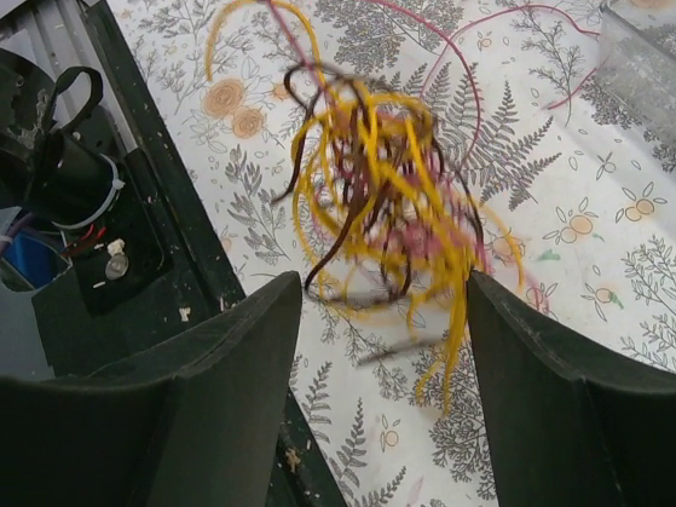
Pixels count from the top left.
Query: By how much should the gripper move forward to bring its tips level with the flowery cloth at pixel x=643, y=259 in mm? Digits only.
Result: 71
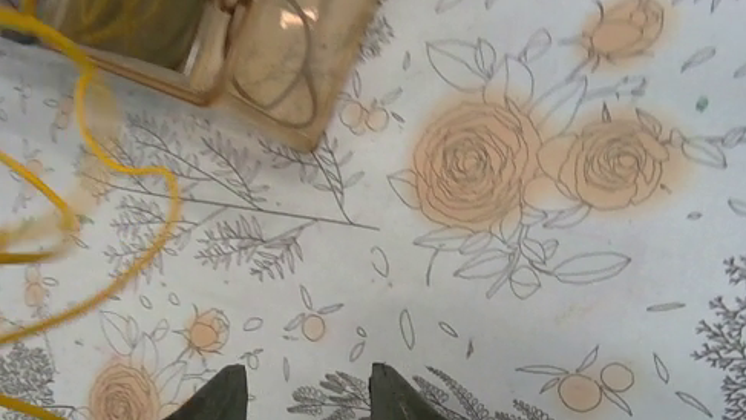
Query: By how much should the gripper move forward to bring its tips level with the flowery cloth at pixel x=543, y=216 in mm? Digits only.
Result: 55
